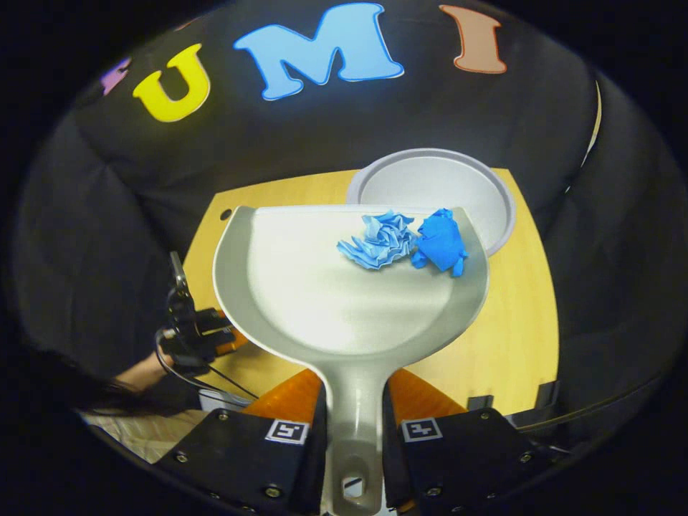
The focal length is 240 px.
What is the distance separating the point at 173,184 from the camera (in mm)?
609

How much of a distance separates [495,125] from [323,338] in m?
0.62

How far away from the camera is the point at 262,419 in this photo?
0.06 metres

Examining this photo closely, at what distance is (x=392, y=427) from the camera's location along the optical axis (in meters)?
0.07

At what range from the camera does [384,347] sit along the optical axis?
13.9 cm

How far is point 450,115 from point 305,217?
0.47 m

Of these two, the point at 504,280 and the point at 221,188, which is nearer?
the point at 504,280

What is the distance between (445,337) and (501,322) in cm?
34.9

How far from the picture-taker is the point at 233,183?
0.65 m

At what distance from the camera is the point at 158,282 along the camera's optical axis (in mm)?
700

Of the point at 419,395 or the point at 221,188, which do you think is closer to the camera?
the point at 419,395

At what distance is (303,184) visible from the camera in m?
0.61

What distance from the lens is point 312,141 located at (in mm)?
502

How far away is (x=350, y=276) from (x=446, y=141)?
51.8 centimetres

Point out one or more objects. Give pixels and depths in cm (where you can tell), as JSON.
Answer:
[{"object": "grey dustpan", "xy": [336, 300], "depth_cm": 16.2}, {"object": "white garbage bin", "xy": [465, 193]}]

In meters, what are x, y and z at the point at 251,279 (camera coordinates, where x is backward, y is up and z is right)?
(-0.164, -0.019, -0.070)

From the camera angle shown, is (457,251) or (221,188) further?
(221,188)

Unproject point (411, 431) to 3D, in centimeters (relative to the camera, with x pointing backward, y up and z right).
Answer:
(-5.7, -7.2, 2.4)
